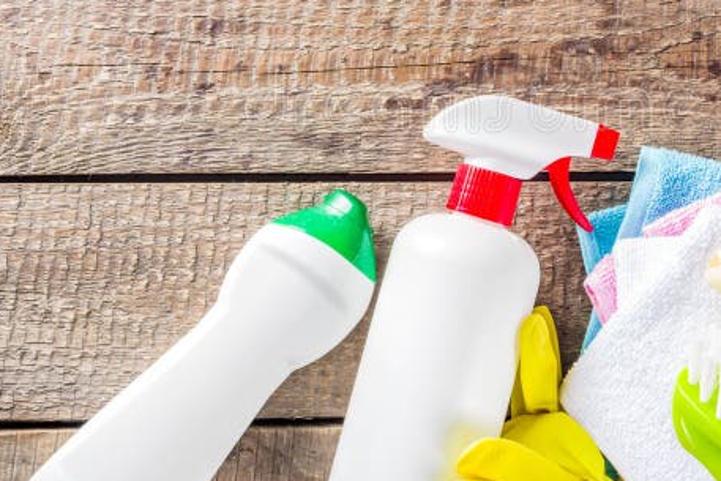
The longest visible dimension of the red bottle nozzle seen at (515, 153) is 4.0 inches.
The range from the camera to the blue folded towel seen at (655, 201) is 28.9 inches.
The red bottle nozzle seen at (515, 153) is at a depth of 26.7 inches.
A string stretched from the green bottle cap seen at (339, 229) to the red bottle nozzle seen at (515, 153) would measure 4.3 inches.
